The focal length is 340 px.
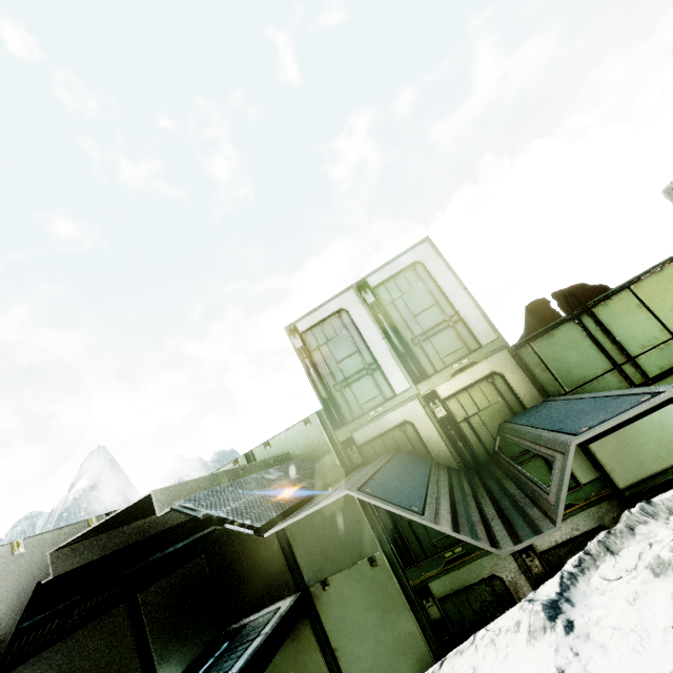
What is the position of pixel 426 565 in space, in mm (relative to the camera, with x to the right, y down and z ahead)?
(1518, 3860, 5680)

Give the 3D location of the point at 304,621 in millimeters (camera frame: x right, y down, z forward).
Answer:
(-577, 5134, 6051)

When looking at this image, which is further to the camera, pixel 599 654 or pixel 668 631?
pixel 599 654

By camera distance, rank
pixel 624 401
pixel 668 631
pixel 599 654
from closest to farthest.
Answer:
pixel 624 401, pixel 668 631, pixel 599 654

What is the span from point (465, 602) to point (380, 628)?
4.95 feet

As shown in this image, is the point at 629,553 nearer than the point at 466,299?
Yes

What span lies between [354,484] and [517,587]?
13.7ft

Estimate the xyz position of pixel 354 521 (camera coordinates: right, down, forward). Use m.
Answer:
(0.34, 3.37, 6.15)

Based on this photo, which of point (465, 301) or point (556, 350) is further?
point (465, 301)

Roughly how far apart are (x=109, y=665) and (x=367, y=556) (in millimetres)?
3926

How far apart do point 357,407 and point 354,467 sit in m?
1.11

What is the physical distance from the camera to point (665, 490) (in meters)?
4.87

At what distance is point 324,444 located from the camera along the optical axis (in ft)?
21.7

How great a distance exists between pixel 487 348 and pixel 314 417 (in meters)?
3.53

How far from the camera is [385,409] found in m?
6.39

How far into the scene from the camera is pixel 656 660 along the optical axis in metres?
3.16

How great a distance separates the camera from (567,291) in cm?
613

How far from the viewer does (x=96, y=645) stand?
4555 millimetres

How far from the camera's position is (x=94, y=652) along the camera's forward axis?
4.50 m

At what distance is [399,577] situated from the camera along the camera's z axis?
5.76m

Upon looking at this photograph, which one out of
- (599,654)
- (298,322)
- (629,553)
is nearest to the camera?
(599,654)

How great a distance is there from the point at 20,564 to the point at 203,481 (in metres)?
2.61

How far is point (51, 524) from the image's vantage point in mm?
63969
